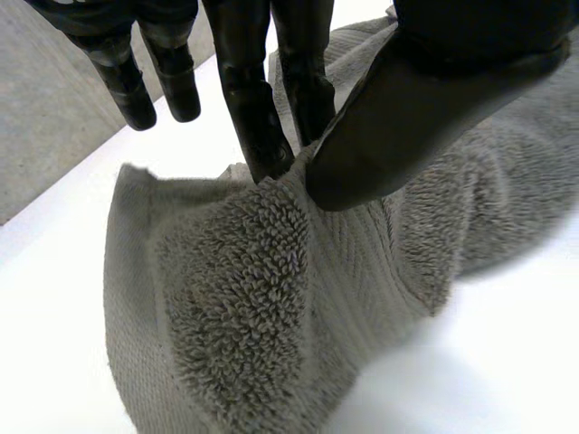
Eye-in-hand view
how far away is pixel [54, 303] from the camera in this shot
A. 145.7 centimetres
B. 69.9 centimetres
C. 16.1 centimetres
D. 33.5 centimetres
D. 33.5 centimetres

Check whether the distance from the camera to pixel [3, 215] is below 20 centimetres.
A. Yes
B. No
B. No

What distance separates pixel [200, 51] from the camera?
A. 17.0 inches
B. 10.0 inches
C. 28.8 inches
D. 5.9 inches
C. 28.8 inches

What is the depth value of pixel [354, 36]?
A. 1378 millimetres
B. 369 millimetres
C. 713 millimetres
B. 369 millimetres

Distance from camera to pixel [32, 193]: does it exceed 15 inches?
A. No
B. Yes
B. Yes

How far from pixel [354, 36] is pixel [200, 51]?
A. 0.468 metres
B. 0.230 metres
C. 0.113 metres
A. 0.468 metres

